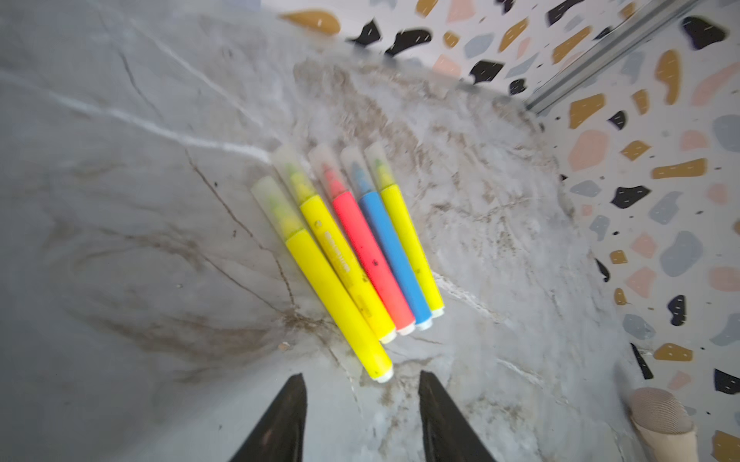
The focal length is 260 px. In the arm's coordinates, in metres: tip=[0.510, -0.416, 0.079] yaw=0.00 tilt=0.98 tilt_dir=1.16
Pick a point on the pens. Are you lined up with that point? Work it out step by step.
Pens: pixel (370, 252)
Spot straight below the gripper: (309, 383)
Gap right in the picture ≈ 0.029 m
Gap up in the picture ≈ 0.069 m
Picture right, in the arm's axes = (cos(yaw), sin(yaw)) = (cos(0.00), sin(0.00)) = (1.000, 0.000)
Picture up, in the arm's axes = (-sin(yaw), cos(yaw)) = (0.000, 1.000)
Move = gap right × picture right + gap up × picture up = 0.029 × (1.000, 0.000) + 0.069 × (0.000, 1.000) = (0.029, 0.069) m
Goal = tip + move = (0.510, -0.416) + (0.029, 0.069) = (0.539, -0.347) m
Length of the move = √(0.029² + 0.069²) = 0.075 m
Lined up (within 0.02 m)? 0.075 ≥ 0.02, so no
